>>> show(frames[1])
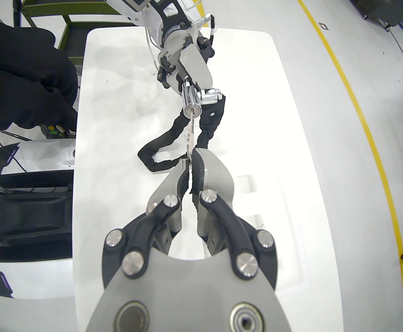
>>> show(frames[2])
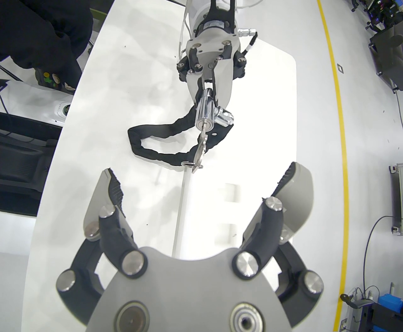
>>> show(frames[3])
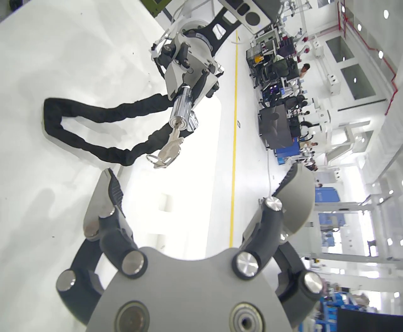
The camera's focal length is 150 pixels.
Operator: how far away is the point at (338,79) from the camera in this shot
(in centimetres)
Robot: 441 centimetres.
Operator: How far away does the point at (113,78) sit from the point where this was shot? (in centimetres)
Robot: 32 centimetres.
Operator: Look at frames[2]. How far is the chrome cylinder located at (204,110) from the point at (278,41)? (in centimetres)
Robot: 208 centimetres.
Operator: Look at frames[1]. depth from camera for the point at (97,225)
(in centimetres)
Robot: 31 centimetres.
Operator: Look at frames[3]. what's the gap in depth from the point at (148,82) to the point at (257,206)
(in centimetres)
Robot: 249 centimetres.
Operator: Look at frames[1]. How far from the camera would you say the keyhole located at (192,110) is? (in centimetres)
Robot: 16 centimetres.
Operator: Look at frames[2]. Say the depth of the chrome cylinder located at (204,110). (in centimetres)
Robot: 15 centimetres.
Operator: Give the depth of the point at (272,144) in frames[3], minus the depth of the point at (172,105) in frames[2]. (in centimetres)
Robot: 354 centimetres.
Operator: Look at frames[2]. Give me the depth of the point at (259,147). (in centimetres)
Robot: 41 centimetres.
